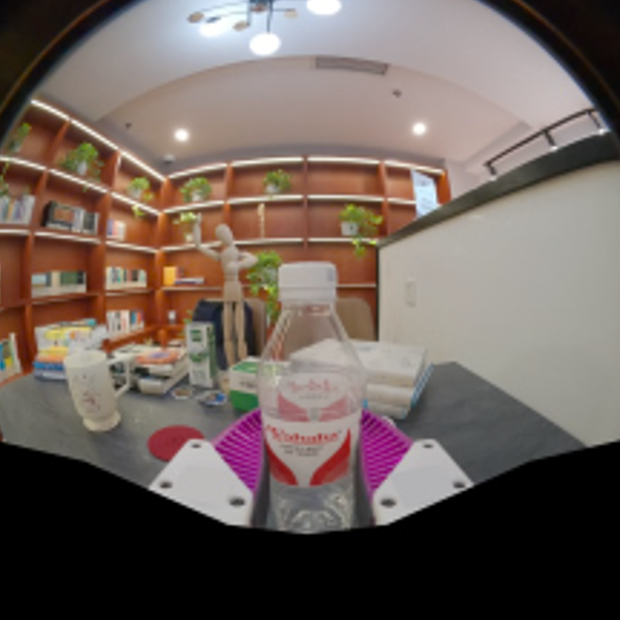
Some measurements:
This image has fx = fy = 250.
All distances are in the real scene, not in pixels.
The spot at pixel 302,377 to the spot at pixel 242,116, how far? Roughly is fine. Use a full sentence. The spot at pixel 242,116 lies at a distance from the spot at pixel 302,377 of about 2357 mm.
In this picture, how far from the camera is the spot at pixel 228,297? Roughly is fine. Use a full sentence. Looking through the camera, the spot at pixel 228,297 is about 463 mm away.
Please tell me the depth of the spot at pixel 340,311 as seen from the camera. Roughly is fine. Use a full sentence. Measured from the camera, the spot at pixel 340,311 is 1135 mm away.
Answer this for the image: the spot at pixel 213,196 closer to the camera than the spot at pixel 116,299? No.
